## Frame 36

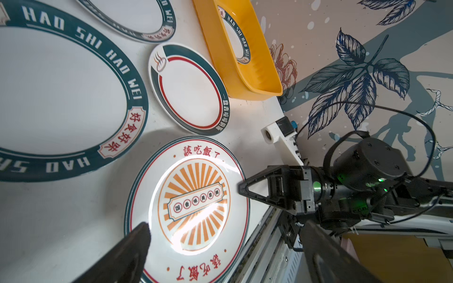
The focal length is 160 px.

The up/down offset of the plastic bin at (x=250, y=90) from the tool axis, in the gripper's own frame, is 0.6 inches up.
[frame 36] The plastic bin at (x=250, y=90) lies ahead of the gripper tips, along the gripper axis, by 12.0 inches.
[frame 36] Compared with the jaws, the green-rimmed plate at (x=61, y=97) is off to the left.
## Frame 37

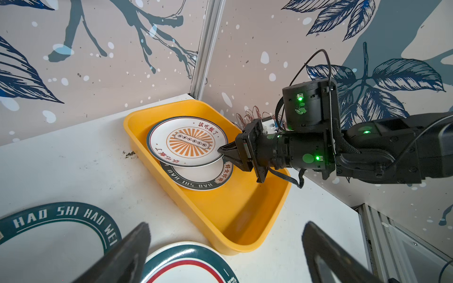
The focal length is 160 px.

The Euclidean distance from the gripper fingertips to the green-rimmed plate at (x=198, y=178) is 10.8 inches.
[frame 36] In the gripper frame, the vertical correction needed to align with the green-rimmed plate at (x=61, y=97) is 1.8 inches up.
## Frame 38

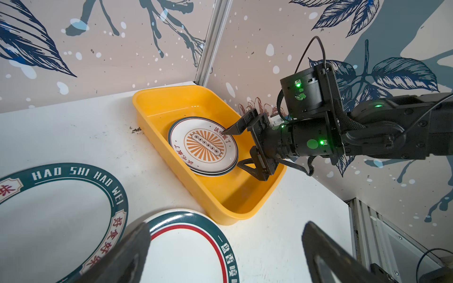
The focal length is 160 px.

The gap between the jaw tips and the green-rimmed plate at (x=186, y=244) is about 8.1 inches.
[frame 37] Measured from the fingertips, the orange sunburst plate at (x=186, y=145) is 11.6 inches away.
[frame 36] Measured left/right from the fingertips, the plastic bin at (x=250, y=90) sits 2.4 inches right.
